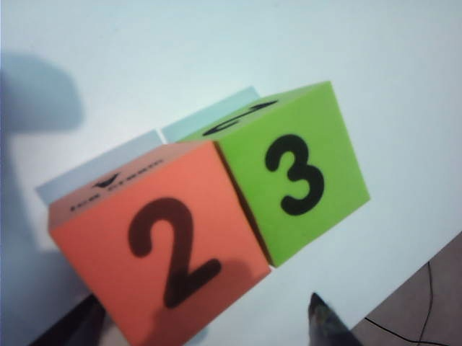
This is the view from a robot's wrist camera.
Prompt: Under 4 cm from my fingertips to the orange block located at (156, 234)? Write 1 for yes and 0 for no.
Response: 1

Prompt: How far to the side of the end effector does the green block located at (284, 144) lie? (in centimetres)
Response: right: 2.5 cm

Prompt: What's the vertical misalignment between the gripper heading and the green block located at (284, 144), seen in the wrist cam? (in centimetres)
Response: up: 3.4 cm

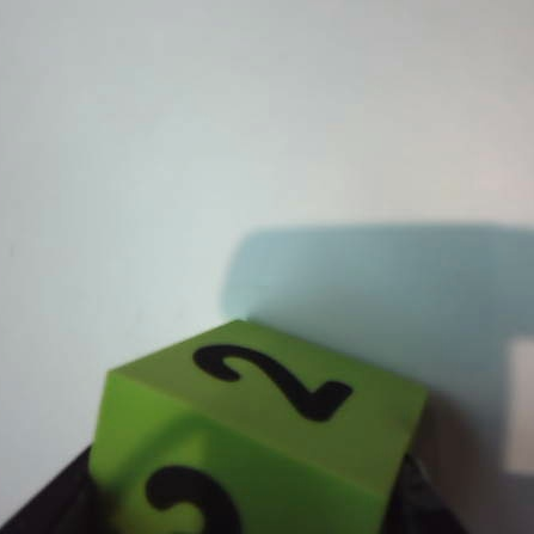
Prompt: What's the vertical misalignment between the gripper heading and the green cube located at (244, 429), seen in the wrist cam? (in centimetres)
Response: up: 1.8 cm

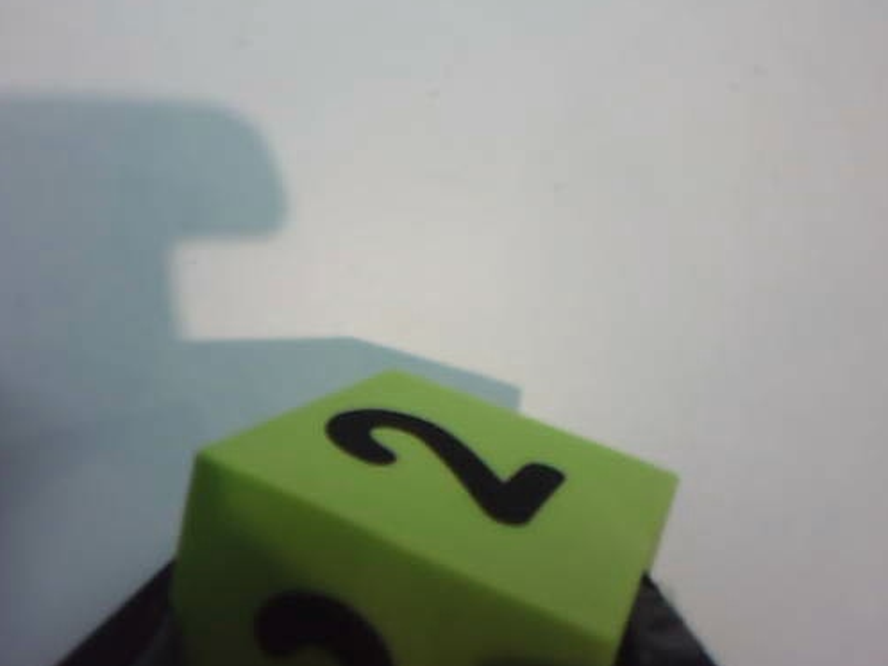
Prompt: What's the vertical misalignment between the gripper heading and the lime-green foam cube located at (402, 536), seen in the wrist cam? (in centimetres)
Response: up: 1.8 cm

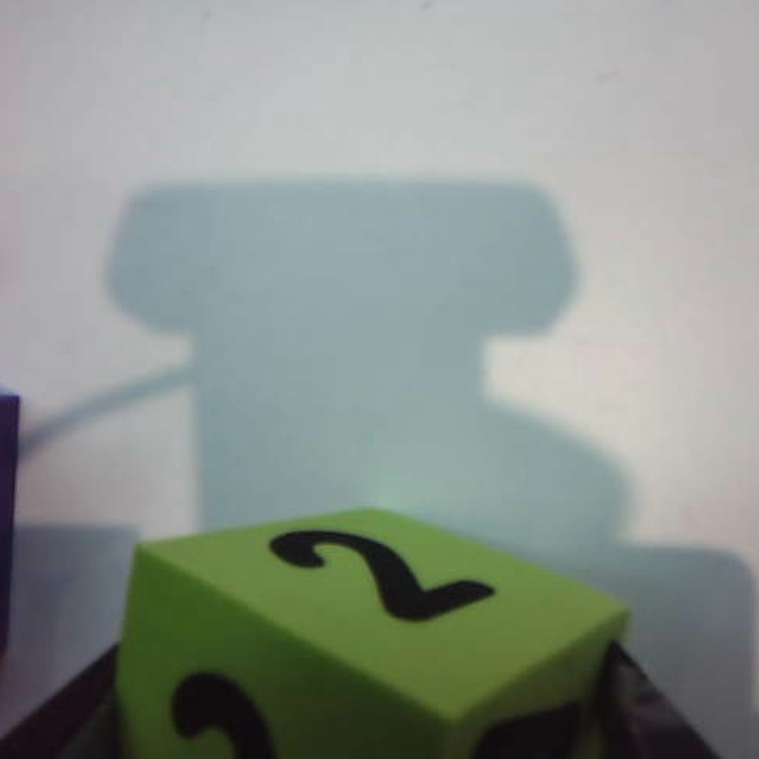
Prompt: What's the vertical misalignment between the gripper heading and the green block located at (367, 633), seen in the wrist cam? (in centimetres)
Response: up: 2.0 cm

